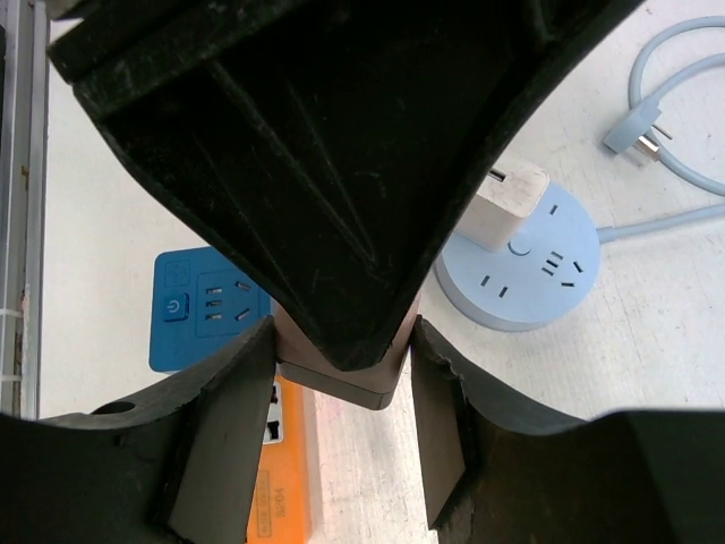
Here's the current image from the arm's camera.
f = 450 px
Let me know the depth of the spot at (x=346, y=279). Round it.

0.09 m

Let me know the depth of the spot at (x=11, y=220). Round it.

0.33 m

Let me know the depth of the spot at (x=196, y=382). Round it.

0.09 m

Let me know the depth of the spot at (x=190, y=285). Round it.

0.21 m

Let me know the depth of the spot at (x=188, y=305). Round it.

0.21 m

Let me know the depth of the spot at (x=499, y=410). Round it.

0.07 m

